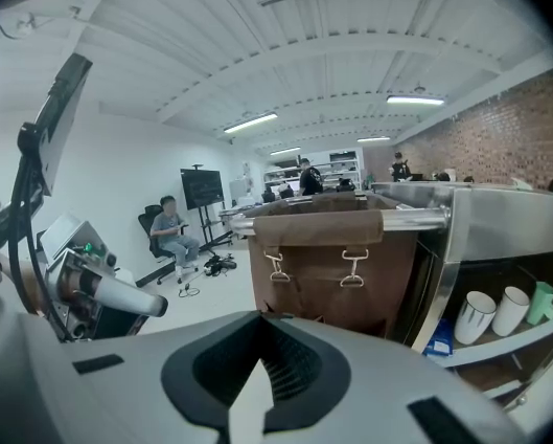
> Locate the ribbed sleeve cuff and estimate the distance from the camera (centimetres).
no ribbed sleeve cuff in this image
> Point to the cart bag.
(327, 265)
> How far from the camera would you say the spot at (232, 280) is?
215 centimeters
> I'd like the distance from the camera to the spot at (229, 212).
366 centimeters
